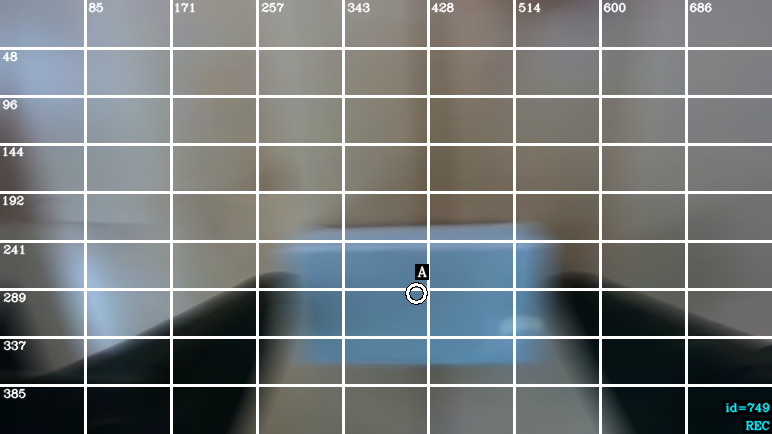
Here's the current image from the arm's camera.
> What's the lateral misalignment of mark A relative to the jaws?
Looks like 4 mm to the left.
